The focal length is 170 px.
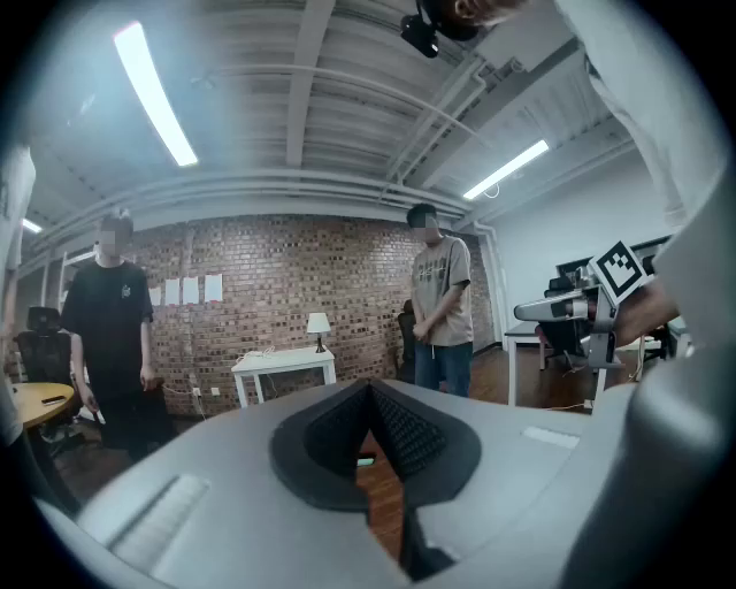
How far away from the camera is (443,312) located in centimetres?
101.3

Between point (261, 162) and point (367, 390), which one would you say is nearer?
point (367, 390)

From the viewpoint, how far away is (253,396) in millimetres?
1516

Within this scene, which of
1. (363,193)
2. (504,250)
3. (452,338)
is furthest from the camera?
(504,250)

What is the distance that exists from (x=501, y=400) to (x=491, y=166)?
319.6 centimetres

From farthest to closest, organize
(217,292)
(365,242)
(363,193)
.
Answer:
(365,242) > (363,193) > (217,292)

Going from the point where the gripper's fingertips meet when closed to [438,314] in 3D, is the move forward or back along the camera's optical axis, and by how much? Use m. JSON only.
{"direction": "forward", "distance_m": 0.911}

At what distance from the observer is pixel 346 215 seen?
2.252m

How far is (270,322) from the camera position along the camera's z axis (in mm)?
1725

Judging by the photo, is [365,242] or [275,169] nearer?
[275,169]

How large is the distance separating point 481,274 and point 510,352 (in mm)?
2499

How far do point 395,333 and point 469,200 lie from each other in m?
2.672

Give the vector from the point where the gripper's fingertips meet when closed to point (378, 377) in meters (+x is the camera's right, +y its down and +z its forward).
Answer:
(0.147, 1.031, 1.946)

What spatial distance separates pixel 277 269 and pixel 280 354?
935 millimetres

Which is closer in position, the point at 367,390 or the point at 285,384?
the point at 367,390

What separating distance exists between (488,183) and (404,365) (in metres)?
2.410

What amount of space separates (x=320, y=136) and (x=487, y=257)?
3.603 meters

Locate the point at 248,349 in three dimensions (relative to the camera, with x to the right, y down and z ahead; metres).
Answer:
(-1.256, 0.608, 1.595)

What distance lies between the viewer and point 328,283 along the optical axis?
202.6 centimetres

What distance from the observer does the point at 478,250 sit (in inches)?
129.13

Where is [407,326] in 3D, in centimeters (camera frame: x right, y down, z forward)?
(48.7, 40.2, 200.4)

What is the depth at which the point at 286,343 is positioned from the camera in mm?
1753

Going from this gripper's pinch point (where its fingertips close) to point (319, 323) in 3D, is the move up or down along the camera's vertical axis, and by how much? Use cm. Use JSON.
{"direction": "down", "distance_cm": 22.5}

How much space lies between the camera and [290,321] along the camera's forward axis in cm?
180.4

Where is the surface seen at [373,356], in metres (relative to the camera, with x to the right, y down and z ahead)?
(0.081, 0.796, 2.082)

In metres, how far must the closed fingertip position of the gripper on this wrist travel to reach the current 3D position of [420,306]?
1.189

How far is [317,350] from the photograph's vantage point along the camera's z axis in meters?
1.511
